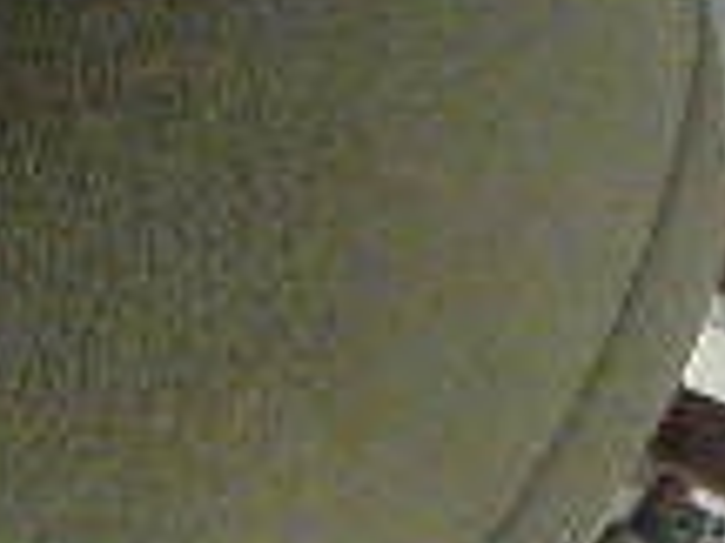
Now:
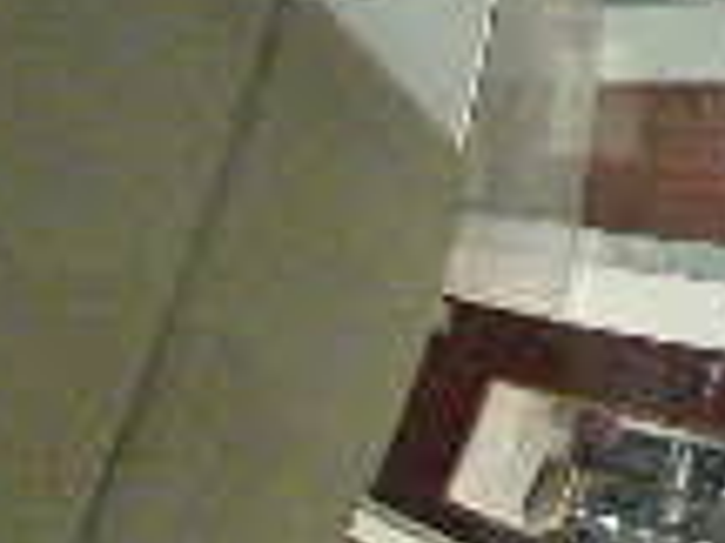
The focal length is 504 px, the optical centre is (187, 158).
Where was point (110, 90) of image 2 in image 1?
[589, 96]
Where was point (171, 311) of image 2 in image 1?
[519, 418]
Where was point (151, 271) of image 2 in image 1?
[531, 371]
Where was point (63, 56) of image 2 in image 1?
[567, 25]
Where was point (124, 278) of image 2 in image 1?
[508, 385]
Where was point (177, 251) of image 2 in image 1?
[557, 340]
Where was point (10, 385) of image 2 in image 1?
out of view
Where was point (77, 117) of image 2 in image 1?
[559, 136]
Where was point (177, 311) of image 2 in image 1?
[525, 417]
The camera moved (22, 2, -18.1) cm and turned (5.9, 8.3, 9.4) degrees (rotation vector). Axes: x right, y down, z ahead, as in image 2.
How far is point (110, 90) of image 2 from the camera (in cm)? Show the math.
In image 1: (589, 96)
Lens distortion: too large to triangulate
Estimated depth: about 41.1 cm
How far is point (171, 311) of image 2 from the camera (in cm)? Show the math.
In image 1: (519, 418)
Lens distortion: too large to triangulate
Estimated depth: about 46.3 cm
